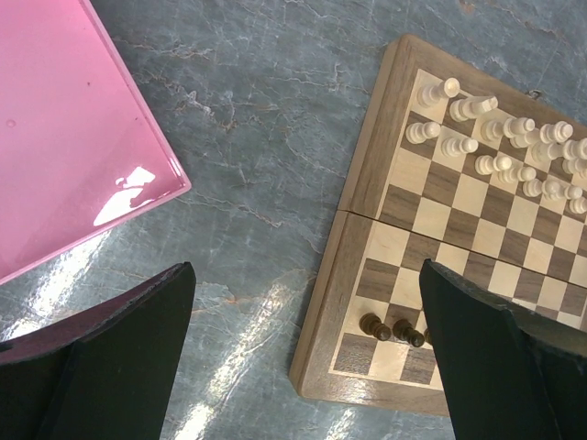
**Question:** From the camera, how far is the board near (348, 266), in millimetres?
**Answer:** ~294 mm

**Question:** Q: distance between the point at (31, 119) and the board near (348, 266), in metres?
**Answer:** ~0.228 m

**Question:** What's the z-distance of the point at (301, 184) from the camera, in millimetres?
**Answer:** ~305 mm

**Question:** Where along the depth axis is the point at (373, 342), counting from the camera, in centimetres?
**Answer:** ~30.6 cm

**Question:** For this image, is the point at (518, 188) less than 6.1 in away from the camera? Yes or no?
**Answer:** no

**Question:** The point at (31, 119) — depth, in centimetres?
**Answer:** ~25.0 cm

